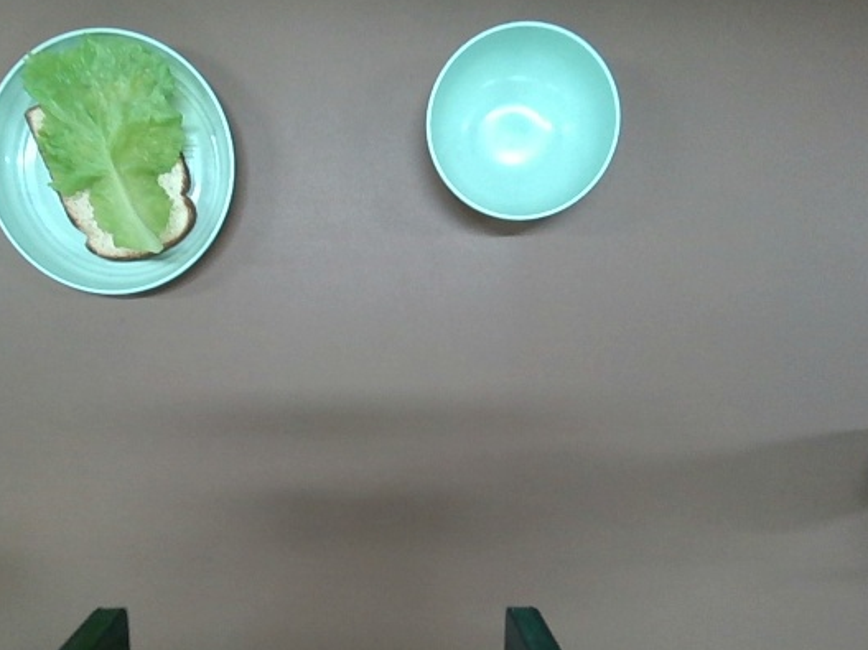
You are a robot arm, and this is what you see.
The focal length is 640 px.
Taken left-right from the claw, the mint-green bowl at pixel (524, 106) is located 14 centimeters to the right.
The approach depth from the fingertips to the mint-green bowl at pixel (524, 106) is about 34 centimeters.
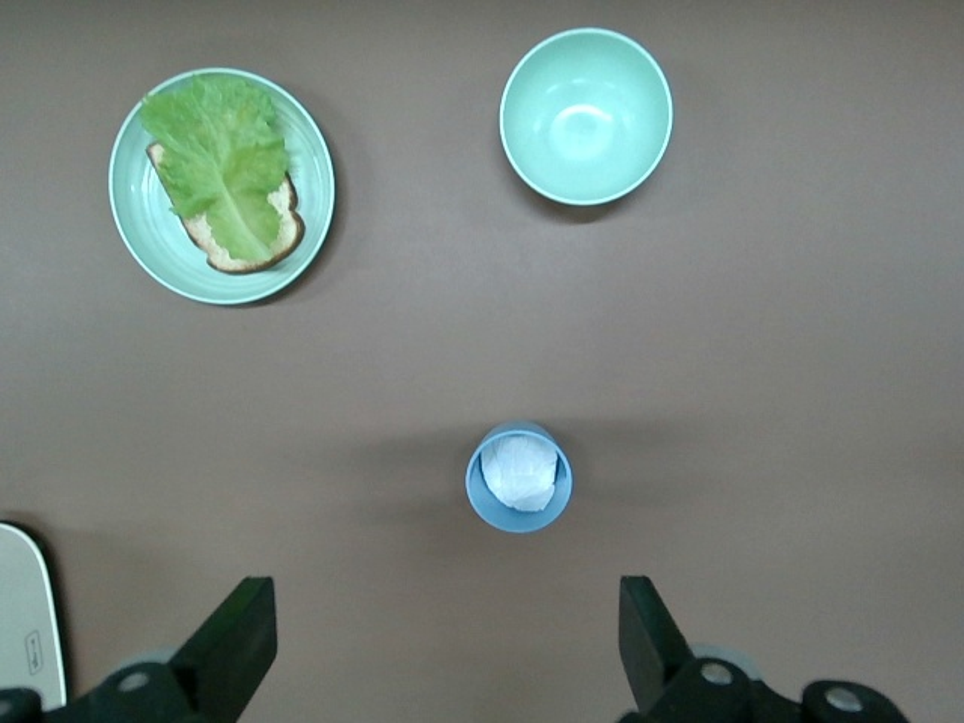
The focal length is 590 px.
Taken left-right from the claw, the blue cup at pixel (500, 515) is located 2 centimeters to the right.
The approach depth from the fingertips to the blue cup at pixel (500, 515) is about 30 centimeters.
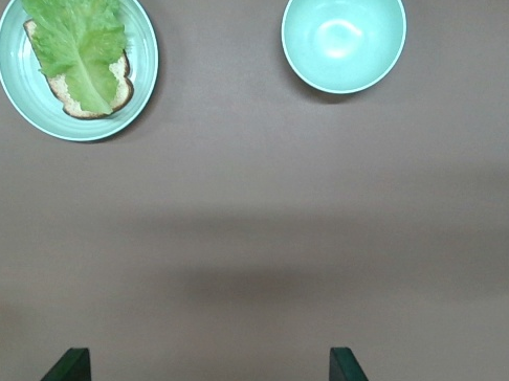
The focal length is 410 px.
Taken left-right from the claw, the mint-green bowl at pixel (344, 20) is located 14 centimeters to the right.
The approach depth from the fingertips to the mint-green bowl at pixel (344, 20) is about 34 centimeters.
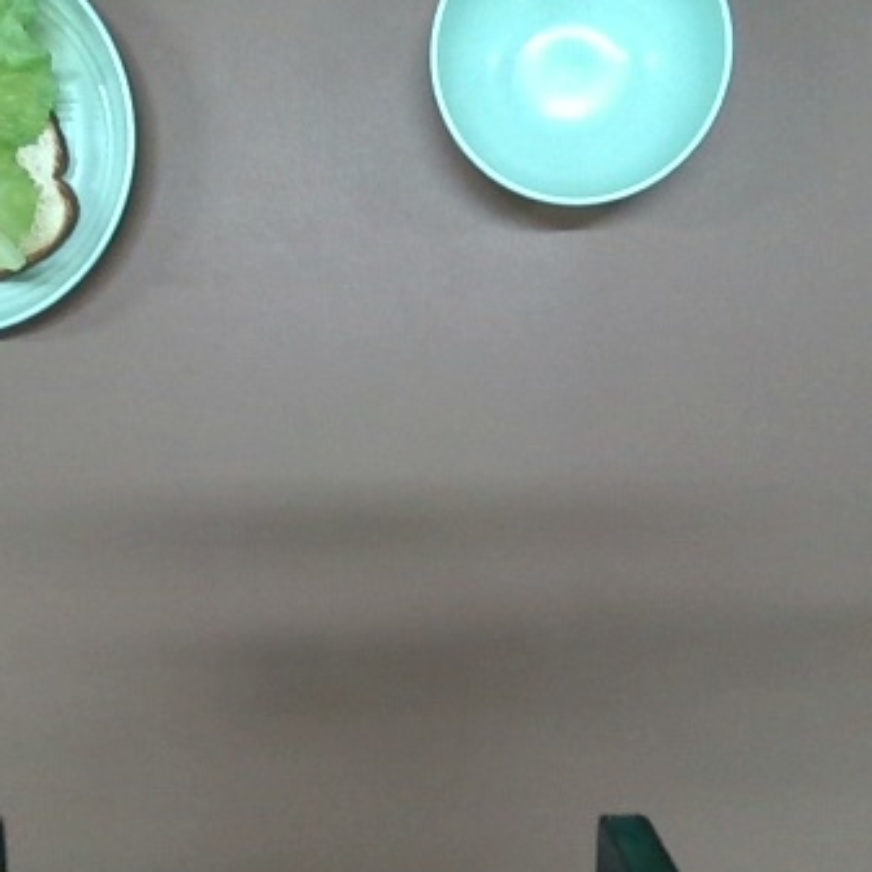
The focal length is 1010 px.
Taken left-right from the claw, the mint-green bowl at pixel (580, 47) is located 11 centimeters to the right.
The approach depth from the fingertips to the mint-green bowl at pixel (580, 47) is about 35 centimeters.
